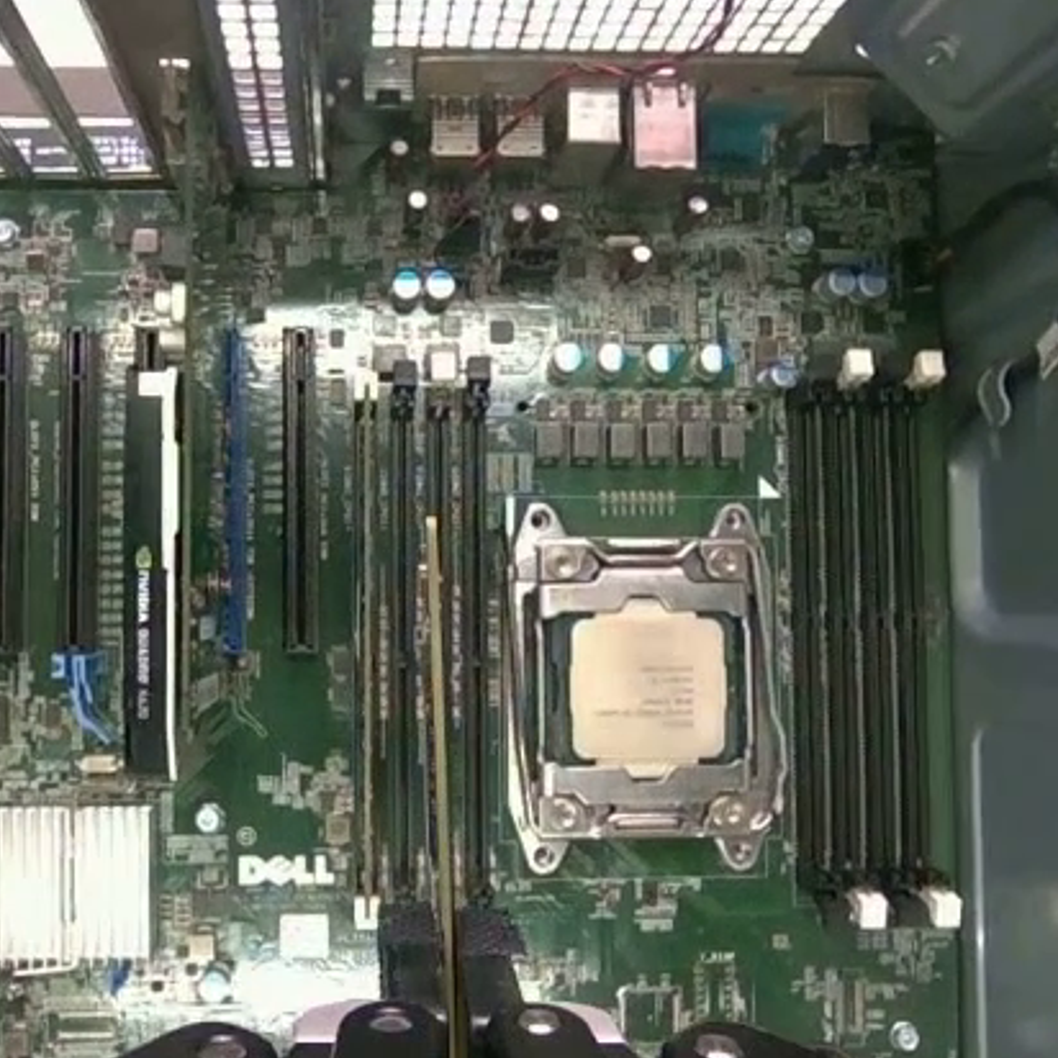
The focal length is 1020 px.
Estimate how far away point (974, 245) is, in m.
0.278
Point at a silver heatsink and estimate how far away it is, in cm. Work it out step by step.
Position in the image: (70, 884)
Endpoints: (68, 807), (68, 964)
Apparent span = 964 - 807 = 157 px
Physical span ≈ 4.2 cm
Depth = focal length × physical span / apparent span = 1020 × 4.2 / 157 = 27.3 cm
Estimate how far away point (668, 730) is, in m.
0.280
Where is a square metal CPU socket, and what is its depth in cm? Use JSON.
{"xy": [635, 686], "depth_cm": 28.0}
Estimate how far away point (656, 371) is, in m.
0.286
